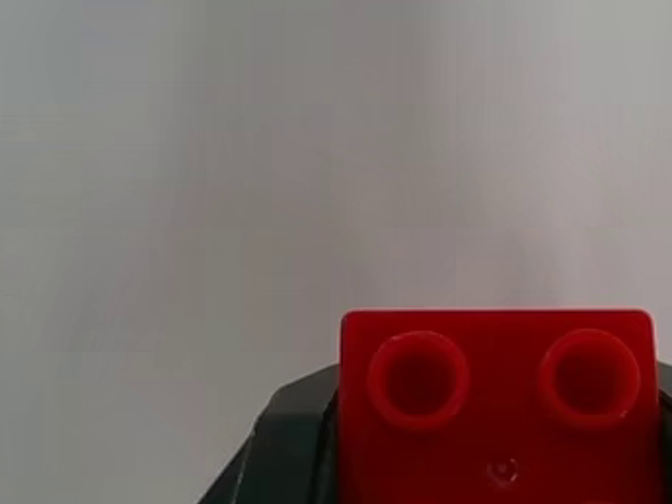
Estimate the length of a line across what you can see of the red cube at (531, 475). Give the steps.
Actual span ≈ 3.1 cm
Endpoints: (340, 477), (661, 474)
Apparent span = √((661 - 340)² + (477 - 474)²) = 321 px
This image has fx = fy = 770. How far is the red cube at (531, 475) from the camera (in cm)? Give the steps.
Distance = focal length · actual span / apparent span = 770 · 3.1 / 321 = 7.4 cm
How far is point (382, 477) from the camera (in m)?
0.074
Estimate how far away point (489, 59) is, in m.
0.165
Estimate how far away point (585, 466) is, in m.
0.074
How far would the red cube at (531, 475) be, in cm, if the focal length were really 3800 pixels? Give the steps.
Distance = focal length · actual span / apparent span = 3800 · 3.1 / 321 = 36.7 cm
